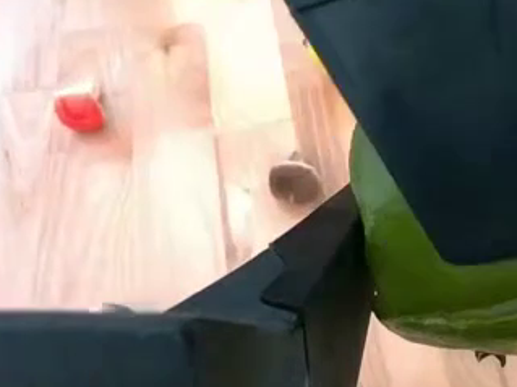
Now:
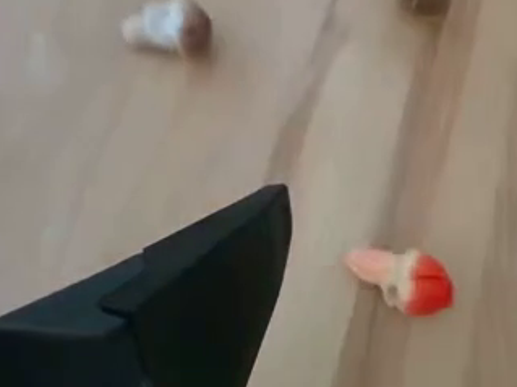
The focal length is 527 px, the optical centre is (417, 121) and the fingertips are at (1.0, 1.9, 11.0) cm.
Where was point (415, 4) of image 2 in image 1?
[293, 199]
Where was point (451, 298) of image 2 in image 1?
out of view
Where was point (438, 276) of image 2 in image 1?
out of view
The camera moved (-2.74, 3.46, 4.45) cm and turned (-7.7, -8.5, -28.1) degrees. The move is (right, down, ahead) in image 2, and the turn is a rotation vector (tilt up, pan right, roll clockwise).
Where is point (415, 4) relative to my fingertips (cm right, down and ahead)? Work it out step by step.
Same point in image 1: (293, 199)
Lens distortion: small
Corrected for the turn = (293, 199) rotated by (7.7, 8.5, 28.1) degrees = (366, 82)
Disparity in y = 82 − 4 = 78 px
Pixels from centre = 82 − 121 = -39 px
Depth = (focal length × move down − pixels from centre × move ahead) / disparity = (527 × 3.46 − (-39) × 4.45) / 78 = (1823.42 − (-173.55)) / 78 = 1996.97 / 78 = 25.6 cm
Right of the camera = (x − centre x) × depth / focal length = (415 − 417) × 25.6 / 527 = -0.1 cm
Down from the camera = (y − centre y) × depth / focal length = (4 − 121) × 25.6 / 527 = -5.7 cm
From the fingertips = (right, down, depth) − fingertips = (-0.1, -5.7, 25.6) − (1.0, 1.9, 11.0) = (-1.1, -7.6, 14.6) cm
Would closing now pinch that exact spot? no
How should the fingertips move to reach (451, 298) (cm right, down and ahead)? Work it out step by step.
Same point in image 1: out of view, so can't triangulate
Estimated depth ≈ 19.1 cm
Right of the camera = (x − centre x) × depth / focal length = (451 − 417) × 19.1 / 527 = 1.2 cm
Down from the camera = (y − centre y) × depth / focal length = (298 − 121) × 19.1 / 527 = 6.4 cm
From the fingertips = (right, down, depth) − fingertips = (1.2, 6.4, 19.1) − (1.0, 1.9, 11.0) = (0.2, 4.5, 8.1) cm
Would closing now pinch that exact spot? no
